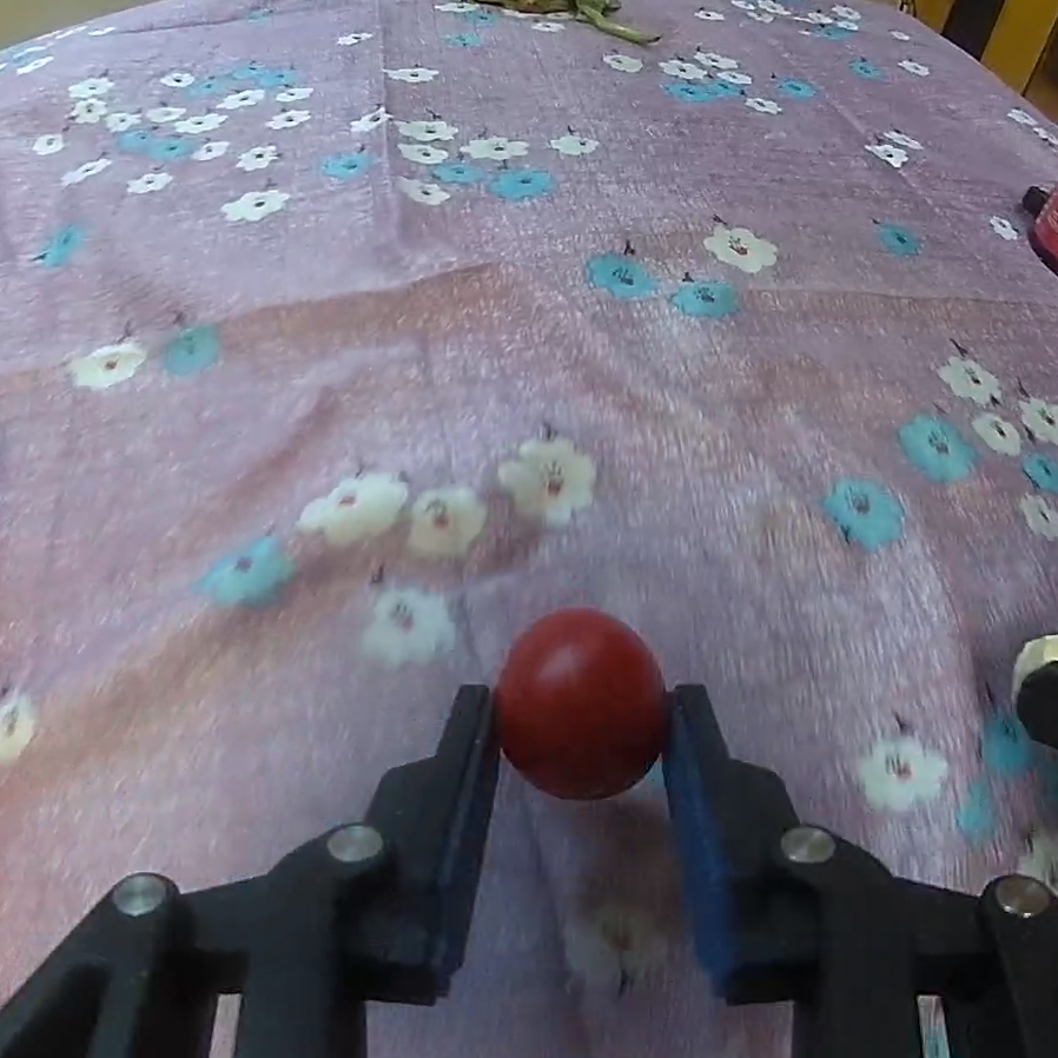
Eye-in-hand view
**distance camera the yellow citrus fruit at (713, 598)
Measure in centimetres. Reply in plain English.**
The camera can't see the yellow citrus fruit from here.

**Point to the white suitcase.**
I don't see a white suitcase.

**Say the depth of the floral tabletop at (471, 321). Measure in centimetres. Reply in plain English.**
Its depth is about 20.6cm.

